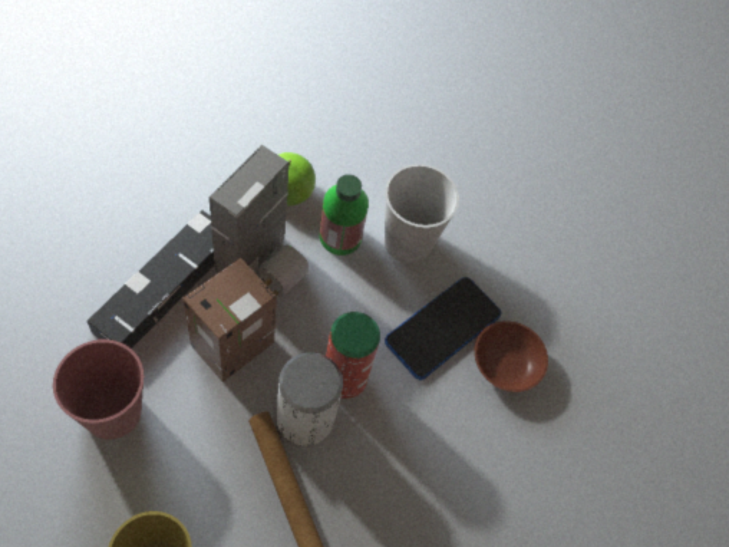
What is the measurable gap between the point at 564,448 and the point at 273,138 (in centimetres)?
55.2

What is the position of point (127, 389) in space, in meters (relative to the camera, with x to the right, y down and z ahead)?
(-0.269, 0.131, 0.995)

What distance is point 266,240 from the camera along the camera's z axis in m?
1.050

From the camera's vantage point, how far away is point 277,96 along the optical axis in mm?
1214

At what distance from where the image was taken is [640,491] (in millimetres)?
1007

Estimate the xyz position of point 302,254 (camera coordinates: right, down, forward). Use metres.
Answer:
(-0.076, -0.023, 1.054)

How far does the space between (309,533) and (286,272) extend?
0.985ft

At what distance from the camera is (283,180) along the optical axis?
3.206ft

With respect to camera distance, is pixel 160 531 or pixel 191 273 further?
pixel 191 273

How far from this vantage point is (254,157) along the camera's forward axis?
95.7 centimetres

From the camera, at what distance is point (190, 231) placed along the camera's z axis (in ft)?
3.473

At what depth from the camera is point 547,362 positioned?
1.040m

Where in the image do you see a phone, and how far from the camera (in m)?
(442, 328), 1.067 m

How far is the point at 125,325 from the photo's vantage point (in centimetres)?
99.5

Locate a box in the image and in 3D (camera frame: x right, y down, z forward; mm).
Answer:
(250, 210), at (-124, -69, 944)

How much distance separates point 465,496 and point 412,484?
0.061 meters

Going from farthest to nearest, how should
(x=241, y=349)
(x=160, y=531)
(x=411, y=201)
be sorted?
(x=411, y=201), (x=241, y=349), (x=160, y=531)

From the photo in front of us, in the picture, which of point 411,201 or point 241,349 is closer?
point 241,349

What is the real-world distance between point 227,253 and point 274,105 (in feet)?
0.948

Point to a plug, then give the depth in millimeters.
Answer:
[284, 270], 1041 millimeters
